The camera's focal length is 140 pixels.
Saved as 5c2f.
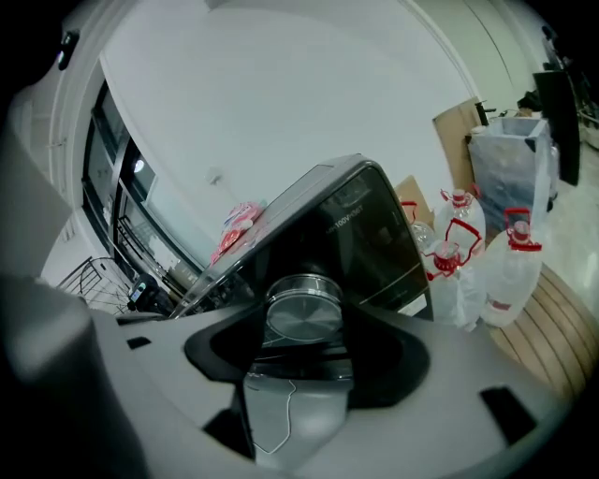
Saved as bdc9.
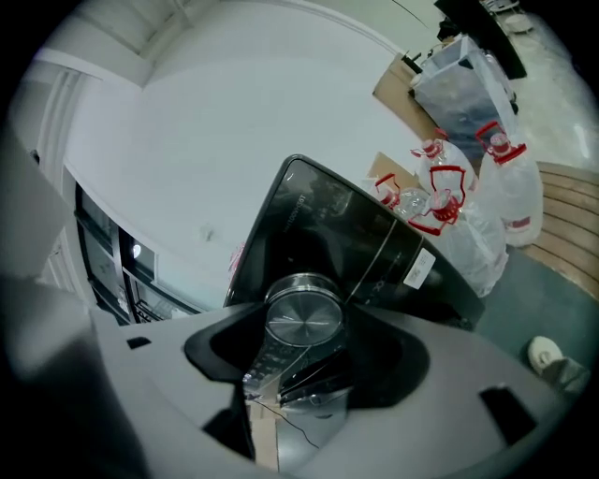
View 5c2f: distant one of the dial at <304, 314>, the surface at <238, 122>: the surface at <238, 122>
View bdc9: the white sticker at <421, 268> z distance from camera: 11.0cm
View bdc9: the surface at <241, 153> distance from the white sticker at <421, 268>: 90.3cm
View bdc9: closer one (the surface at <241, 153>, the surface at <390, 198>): the surface at <390, 198>
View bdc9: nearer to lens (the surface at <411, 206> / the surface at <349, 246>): the surface at <349, 246>
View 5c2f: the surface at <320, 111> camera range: 59.0cm
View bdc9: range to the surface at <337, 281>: 10.5cm
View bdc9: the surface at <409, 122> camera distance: 68.3cm
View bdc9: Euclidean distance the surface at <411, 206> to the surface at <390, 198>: 13.1cm
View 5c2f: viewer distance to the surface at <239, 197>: 83.7cm
